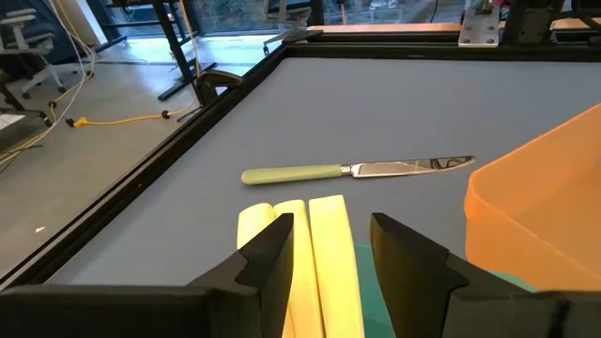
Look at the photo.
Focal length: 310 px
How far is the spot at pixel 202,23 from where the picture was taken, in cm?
342.5 centimeters.
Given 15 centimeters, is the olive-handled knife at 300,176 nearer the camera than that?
No.
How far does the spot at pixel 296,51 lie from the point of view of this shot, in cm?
54.2 centimeters.
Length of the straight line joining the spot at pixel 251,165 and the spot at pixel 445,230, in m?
0.193 meters.
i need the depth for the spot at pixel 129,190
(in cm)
30.5 centimeters.
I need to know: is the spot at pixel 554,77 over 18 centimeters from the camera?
Yes.
